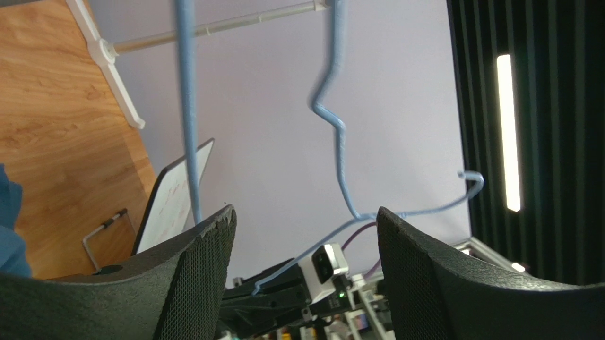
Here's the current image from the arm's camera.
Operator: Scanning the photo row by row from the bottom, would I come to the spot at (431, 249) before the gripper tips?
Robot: yes
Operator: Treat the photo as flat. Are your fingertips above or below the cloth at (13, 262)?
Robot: above
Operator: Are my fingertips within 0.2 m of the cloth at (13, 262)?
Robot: no
